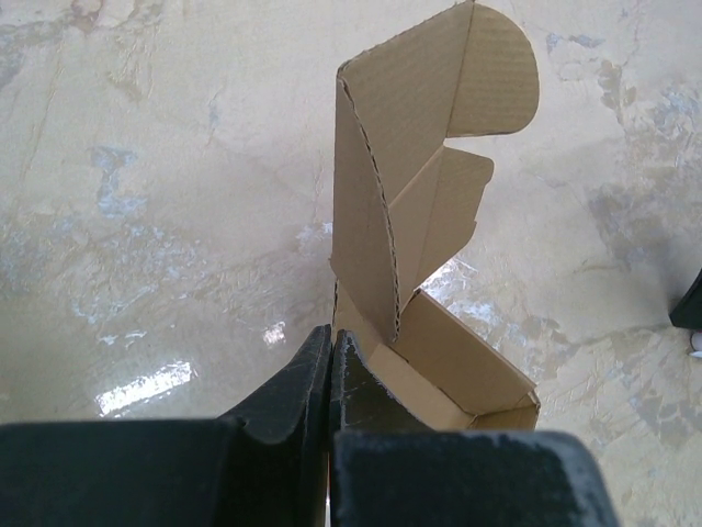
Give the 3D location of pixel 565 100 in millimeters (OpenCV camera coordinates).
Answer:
(200, -161, 410)

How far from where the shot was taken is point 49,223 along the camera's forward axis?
29.1 cm

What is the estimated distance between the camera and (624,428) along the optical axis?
1.099ft

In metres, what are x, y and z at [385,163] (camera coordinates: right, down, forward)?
(0.008, -0.031, 0.127)

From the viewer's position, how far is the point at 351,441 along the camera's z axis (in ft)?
0.108

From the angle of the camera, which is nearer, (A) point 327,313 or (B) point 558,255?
(A) point 327,313

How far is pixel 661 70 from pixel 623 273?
0.794 feet

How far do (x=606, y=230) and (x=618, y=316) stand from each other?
0.256 ft

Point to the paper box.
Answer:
(422,198)

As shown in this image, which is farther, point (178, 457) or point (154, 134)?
point (154, 134)

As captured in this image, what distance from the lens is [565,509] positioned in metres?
0.030

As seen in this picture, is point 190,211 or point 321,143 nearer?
point 190,211

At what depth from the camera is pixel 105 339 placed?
280 mm

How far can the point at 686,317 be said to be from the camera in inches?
13.94

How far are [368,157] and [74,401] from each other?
10.33 inches

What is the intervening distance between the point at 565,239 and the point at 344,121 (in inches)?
12.50

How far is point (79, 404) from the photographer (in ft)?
0.878

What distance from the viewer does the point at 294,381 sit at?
96 millimetres
